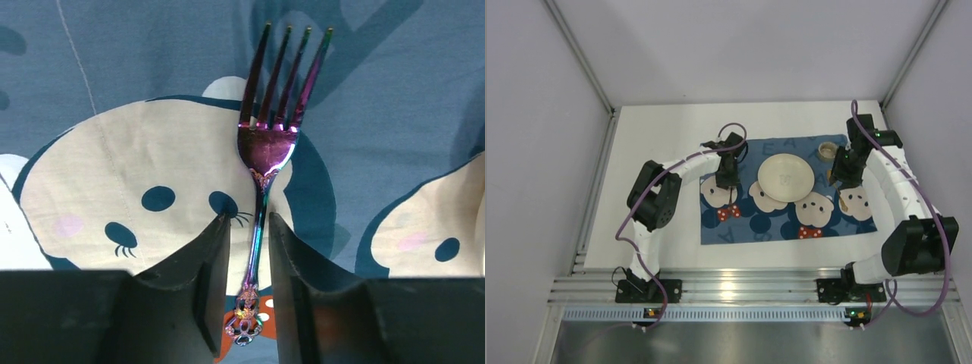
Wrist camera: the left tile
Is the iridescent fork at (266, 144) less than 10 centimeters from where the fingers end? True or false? true
